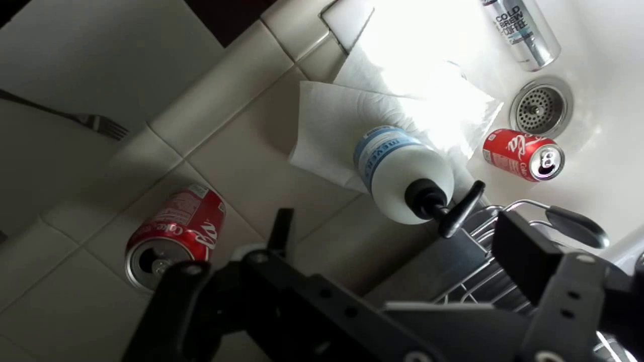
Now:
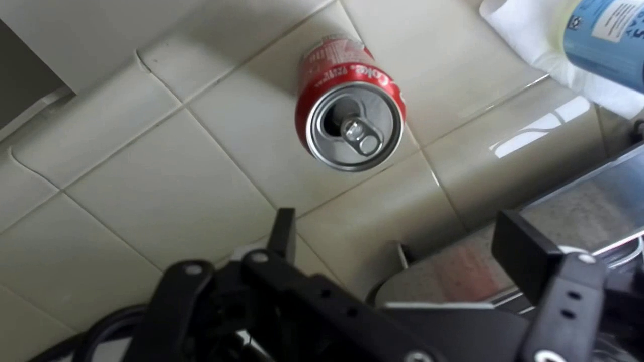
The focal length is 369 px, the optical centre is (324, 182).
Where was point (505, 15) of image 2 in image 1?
[300, 163]
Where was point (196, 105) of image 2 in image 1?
[90, 244]
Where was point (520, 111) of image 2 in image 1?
[350, 219]
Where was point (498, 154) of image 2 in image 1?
[344, 253]
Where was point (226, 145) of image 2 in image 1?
[118, 272]
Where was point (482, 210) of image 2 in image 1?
hidden
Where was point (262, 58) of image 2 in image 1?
[137, 206]
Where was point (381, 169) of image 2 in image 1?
hidden
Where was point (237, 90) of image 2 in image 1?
[121, 230]
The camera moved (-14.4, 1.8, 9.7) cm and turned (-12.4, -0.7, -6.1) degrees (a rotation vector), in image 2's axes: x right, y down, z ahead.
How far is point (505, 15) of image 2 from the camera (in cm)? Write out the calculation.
Same point in image 1: (300, 163)
Lens distortion: small
Without the rotation = (300, 163) rotated by (12.4, 0.7, 6.1) degrees = (310, 79)
Parallax in x = 310 − 505 = -195 px
Pixels from centre = 310 − 324 = -14 px
Depth = (focal length × move right − pixels from centre × move ahead) / parallax = (369 × (-14.4) − (-14) × 9.7) / (-195) = (-5313.6 − (-135.8)) / (-195) = -5177.8 / (-195) = 26.6 cm
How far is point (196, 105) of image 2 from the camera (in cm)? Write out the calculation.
Same point in image 1: (90, 244)
Lens distortion: small
Without the rotation = (90, 244) rotated by (12.4, 0.7, 6.1) degrees = (97, 139)
Parallax in x = 97 − 196 = -99 px
Pixels from centre = 97 − 324 = -227 px
Depth = (focal length × move right − pixels from centre × move ahead) / parallax = (369 × (-14.4) − (-227) × 9.7) / (-99) = (-5313.6 − (-2201.9)) / (-99) = -3111.7 / (-99) = 31.4 cm
